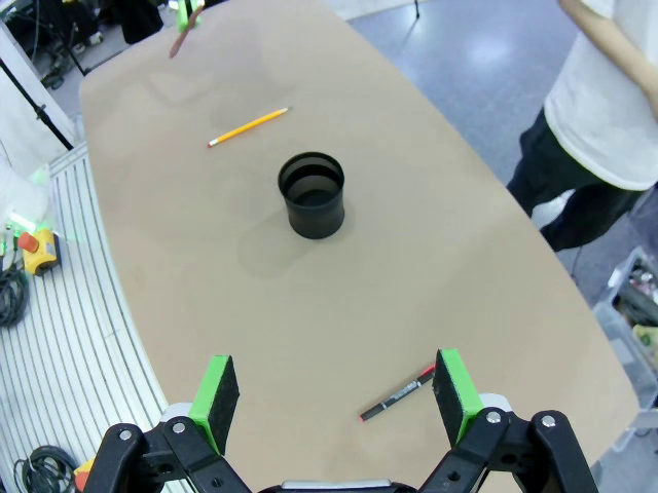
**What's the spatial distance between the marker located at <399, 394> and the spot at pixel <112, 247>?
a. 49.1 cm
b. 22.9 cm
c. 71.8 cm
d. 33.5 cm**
a

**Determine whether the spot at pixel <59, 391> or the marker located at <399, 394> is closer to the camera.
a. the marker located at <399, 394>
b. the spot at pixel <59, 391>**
a

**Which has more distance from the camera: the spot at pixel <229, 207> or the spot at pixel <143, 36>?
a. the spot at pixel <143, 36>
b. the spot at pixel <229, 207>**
a

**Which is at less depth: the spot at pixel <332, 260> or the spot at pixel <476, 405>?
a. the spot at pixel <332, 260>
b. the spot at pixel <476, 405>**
b

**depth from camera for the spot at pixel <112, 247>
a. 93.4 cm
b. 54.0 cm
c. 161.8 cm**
b

